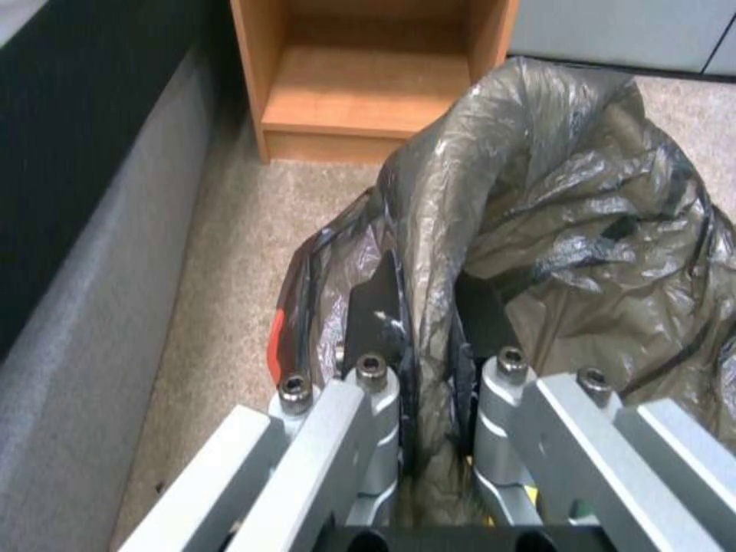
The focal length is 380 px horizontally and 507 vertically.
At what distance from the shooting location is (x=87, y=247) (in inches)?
13.77

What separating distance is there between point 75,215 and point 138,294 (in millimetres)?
114

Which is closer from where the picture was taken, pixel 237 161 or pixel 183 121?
pixel 183 121

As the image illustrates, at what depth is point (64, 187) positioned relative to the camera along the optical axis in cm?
31.5

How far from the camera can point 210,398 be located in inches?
18.48

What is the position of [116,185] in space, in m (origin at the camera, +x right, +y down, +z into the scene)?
(-0.261, -0.073, 0.387)

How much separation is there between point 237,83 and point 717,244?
2.628ft

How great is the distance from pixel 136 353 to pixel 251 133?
0.399 metres

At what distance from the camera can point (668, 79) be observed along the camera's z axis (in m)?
0.846

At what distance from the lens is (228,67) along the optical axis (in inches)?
30.79

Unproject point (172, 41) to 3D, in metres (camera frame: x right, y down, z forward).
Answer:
(-0.249, -0.228, 0.476)

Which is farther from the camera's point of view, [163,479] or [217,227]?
[217,227]

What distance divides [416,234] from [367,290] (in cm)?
2.2

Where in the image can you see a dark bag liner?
(583, 216)

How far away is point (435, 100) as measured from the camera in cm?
66.8

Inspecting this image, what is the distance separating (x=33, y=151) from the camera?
0.923 feet

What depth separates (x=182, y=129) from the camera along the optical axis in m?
0.556

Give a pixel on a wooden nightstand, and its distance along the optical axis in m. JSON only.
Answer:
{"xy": [369, 83], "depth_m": 0.685}

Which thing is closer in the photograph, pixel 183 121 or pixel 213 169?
pixel 183 121
